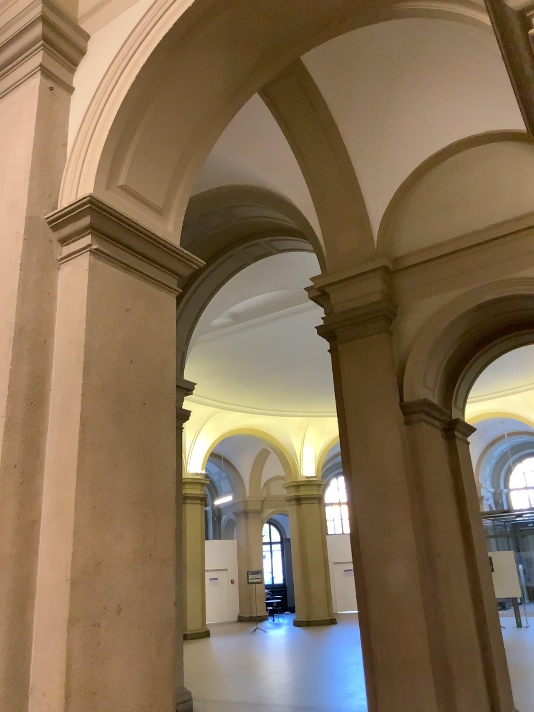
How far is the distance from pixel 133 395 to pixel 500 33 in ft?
6.03

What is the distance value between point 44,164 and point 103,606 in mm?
1872

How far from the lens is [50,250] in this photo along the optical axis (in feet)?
8.11

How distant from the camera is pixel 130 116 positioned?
2.68 metres

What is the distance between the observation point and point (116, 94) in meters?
2.59

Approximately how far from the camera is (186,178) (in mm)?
2973

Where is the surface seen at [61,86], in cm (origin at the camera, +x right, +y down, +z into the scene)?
(-95, -122, 276)

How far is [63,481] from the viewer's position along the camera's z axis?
2182mm

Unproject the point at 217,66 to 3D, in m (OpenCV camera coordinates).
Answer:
(-0.23, -1.33, 2.79)

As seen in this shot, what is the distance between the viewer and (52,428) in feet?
7.32

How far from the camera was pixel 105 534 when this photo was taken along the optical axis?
2186mm

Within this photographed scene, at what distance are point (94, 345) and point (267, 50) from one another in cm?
162

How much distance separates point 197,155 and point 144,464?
158 centimetres

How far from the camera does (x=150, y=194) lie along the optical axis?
2.83 metres

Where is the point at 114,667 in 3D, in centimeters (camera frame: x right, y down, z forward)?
(-53, 111, 207)

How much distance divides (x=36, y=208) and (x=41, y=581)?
1504 millimetres

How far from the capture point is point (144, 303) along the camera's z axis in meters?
2.68
